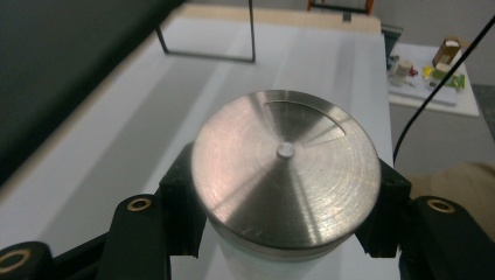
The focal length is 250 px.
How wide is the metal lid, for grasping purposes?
5 centimeters

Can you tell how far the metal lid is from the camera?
7 centimeters

